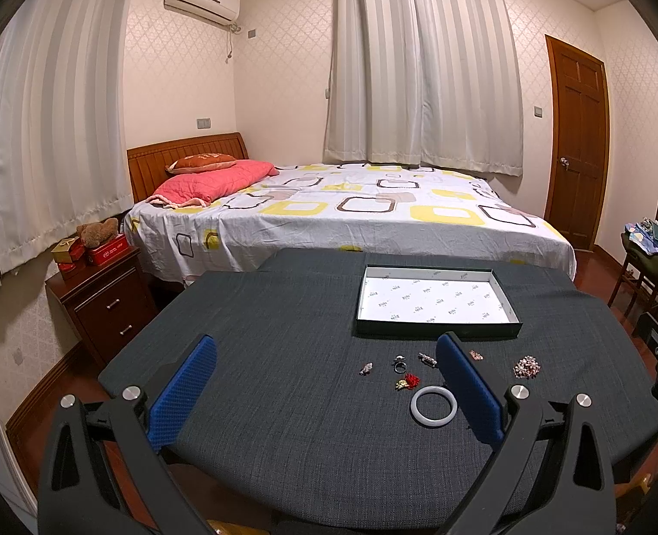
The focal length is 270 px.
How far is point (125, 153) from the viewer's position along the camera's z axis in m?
1.02

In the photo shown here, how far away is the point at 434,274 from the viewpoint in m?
0.61

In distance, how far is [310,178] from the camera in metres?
1.60

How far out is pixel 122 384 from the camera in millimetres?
346

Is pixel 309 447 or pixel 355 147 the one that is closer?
pixel 309 447

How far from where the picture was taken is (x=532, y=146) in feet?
5.22

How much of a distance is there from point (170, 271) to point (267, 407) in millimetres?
1044

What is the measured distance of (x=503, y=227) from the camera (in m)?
0.73

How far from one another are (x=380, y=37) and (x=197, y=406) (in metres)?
2.38

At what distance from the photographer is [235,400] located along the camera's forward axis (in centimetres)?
35.0

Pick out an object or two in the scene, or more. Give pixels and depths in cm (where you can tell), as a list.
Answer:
- white bangle [434, 405]
- open tray [435, 330]
- dark cloth-covered table [263, 328]: 49.9 cm
- red-and-gold charm [408, 381]: 36.5 cm

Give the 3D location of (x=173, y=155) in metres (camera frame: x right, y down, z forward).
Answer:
(-1.058, -0.758, 1.468)

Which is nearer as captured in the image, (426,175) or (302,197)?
(302,197)

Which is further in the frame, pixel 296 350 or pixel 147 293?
pixel 147 293

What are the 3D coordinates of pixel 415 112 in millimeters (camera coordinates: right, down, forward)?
(663, -1179, 1715)

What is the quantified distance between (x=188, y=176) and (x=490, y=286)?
1.54 meters

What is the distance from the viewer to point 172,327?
0.50m

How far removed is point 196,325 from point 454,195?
116.4 centimetres
